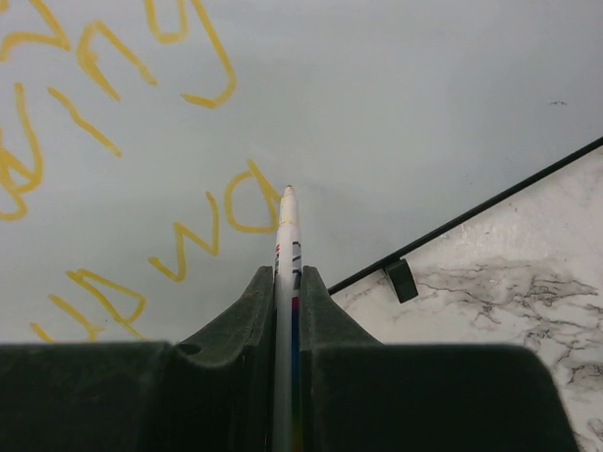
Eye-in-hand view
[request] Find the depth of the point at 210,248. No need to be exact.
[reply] I'd say 21 cm.
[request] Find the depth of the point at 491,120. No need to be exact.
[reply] I'd say 20 cm.
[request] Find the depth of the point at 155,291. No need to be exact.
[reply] I'd say 22 cm.
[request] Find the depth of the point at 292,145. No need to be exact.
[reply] I'd say 19 cm.
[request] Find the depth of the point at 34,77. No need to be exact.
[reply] I'd say 15 cm.
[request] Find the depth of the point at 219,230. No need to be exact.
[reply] I'd say 21 cm.
